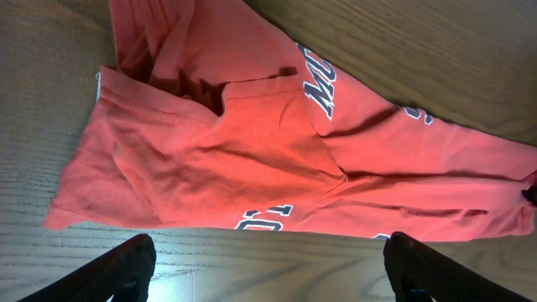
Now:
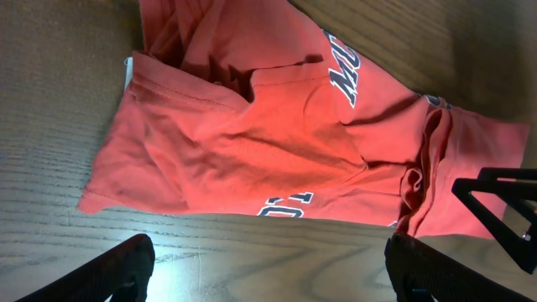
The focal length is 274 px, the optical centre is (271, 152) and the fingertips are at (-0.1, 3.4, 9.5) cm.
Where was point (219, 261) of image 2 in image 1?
[213, 277]
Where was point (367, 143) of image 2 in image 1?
[346, 155]
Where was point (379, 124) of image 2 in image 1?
[358, 136]
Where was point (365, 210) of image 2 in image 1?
[347, 222]
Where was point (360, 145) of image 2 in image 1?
[338, 157]
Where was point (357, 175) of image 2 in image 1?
[337, 187]
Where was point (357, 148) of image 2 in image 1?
[336, 160]
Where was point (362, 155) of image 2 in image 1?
[341, 167]
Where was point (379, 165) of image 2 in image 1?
[359, 177]
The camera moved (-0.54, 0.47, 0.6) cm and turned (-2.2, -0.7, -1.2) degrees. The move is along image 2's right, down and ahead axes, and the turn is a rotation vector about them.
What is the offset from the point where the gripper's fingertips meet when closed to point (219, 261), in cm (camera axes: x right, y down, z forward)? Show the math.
Same point in image 1: (213, 277)
Lens distortion: small
With the camera's turn undone = (213, 277) rotated by (2.2, 0.7, 1.2) degrees = (215, 263)
Disparity in x = 215 - 219 = -4 px, too small to triangulate
Depth by eye ≈ 24.9 cm
Right of the camera = (x - centre x) · depth / focal length = (219 - 271) · 24.9 / 274 = -4.7 cm
Down from the camera = (y - centre y) · depth / focal length = (261 - 152) · 24.9 / 274 = 9.9 cm
Offset = (right, down, depth) - fingertips = (-4.7, 9.9, 24.9) - (-0.1, 3.4, 9.5) = (-4.6, 6.5, 15.4) cm
Between the fingers? no
